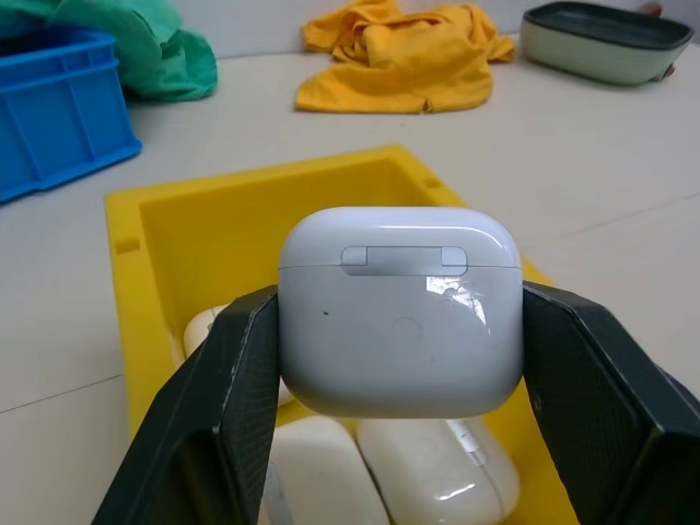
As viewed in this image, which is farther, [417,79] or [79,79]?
[417,79]

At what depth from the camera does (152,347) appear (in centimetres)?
12.0

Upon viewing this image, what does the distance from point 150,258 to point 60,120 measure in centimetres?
24.6

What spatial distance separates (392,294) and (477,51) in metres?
0.473

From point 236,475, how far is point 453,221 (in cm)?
6.1

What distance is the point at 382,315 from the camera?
3.30 inches

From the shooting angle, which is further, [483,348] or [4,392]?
[4,392]

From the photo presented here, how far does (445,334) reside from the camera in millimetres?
83

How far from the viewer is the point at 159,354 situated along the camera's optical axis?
118 mm

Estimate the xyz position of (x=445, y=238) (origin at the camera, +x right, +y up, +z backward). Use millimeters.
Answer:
(19, 5, -87)

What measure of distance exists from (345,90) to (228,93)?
0.128m

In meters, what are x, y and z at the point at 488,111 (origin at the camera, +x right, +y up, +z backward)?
(0.152, 0.169, -0.471)

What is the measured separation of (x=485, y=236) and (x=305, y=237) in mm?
36

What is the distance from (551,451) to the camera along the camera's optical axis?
0.250 ft

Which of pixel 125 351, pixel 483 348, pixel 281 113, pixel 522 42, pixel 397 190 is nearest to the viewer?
pixel 483 348

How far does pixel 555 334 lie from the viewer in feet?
0.252

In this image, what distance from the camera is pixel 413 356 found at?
83 mm

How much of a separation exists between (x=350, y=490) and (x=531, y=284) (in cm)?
9.1

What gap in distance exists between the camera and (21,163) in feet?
1.016

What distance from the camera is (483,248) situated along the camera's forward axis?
8.7 centimetres

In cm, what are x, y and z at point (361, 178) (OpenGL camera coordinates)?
(0.5, 3.9, -19.7)

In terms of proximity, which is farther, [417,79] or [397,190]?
[417,79]

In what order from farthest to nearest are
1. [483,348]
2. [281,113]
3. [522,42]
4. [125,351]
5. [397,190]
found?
[522,42]
[281,113]
[397,190]
[125,351]
[483,348]
